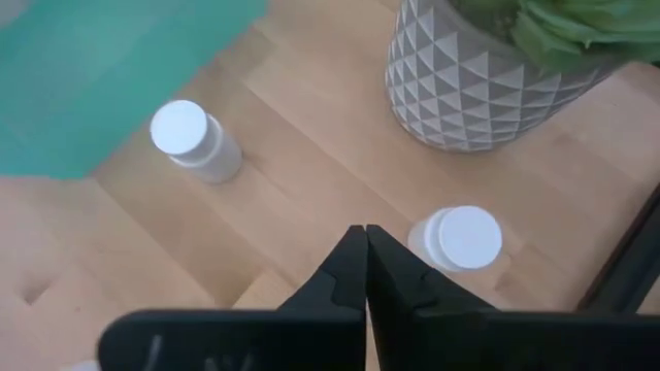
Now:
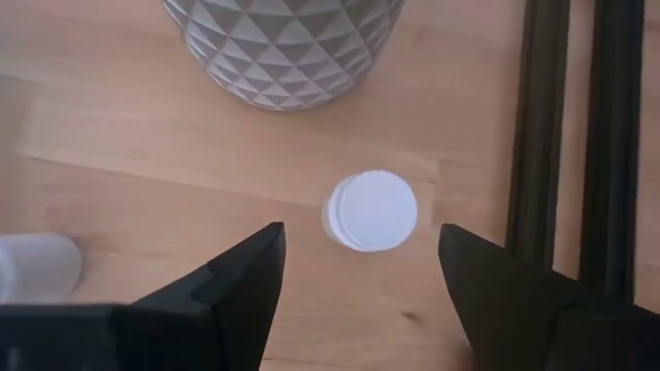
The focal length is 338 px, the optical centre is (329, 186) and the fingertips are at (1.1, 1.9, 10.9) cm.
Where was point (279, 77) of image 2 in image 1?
[444, 115]
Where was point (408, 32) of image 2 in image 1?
[553, 133]
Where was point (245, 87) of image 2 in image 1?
[414, 111]
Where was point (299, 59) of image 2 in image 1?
[467, 109]
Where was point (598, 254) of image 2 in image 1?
out of view
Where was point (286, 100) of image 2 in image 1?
[434, 134]
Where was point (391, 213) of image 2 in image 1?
[478, 242]
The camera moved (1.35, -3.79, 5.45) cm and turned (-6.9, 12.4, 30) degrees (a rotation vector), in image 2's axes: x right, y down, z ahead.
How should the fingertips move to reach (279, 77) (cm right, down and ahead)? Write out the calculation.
Same point in image 1: (444, 115)
Lens distortion: small
With the camera's turn undone = (444, 115) rotated by (6.9, -12.4, -30) degrees = (312, 46)
Disparity in x = 312 - 279 = 33 px
Pixels from centre = 312 - 329 = -17 px
Depth = (focal length * move right - pixels from centre * move ahead) / disparity = (338 * 1.35 - (-17) * 5.45) / 33 = (456.3 - (-92.65)) / 33 = 548.95 / 33 = 16.6 cm
Right of the camera = (x - centre x) * depth / focal length = (279 - 329) * 16.6 / 338 = -2.5 cm
Down from the camera = (y - centre y) * depth / focal length = (77 - 186) * 16.6 / 338 = -5.4 cm
From the fingertips = (right, down, depth) - fingertips = (-2.5, -5.4, 16.6) - (1.1, 1.9, 10.9) = (-3.6, -7.3, 5.7) cm
Between the fingers? no
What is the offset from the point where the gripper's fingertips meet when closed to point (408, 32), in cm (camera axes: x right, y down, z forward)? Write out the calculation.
Same point in image 1: (553, 133)
Lens distortion: small
With the camera's turn undone = (553, 133) rotated by (6.9, -12.4, -30) degrees = (408, 17)
Disparity in y = 17 - 32 = -15 px
Pixels from centre = 17 - 186 = -169 px
Depth = (focal length * move down - pixels from centre * move ahead) / disparity = (338 * (-3.79) - (-169) * 5.45) / (-15) = (-1281.02 - (-921.05)) / (-15) = -359.97 / (-15) = 24.0 cm
Right of the camera: about 5.7 cm
Down from the camera: about -11.0 cm
From the fingertips = (right, down, depth) - fingertips = (5.7, -11.0, 24.0) - (1.1, 1.9, 10.9) = (4.6, -12.9, 13.1) cm
Between the fingers? no
